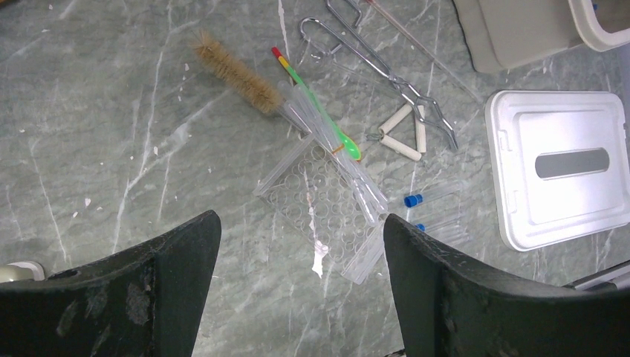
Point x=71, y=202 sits 25.7 cm from the camera.
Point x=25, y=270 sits 22.5 cm from the camera.
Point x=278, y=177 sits 32.0 cm from the camera.
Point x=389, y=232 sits 13.7 cm from the camera.
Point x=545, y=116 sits 44.5 cm from the camera.
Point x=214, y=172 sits 29.8 cm from the camera.
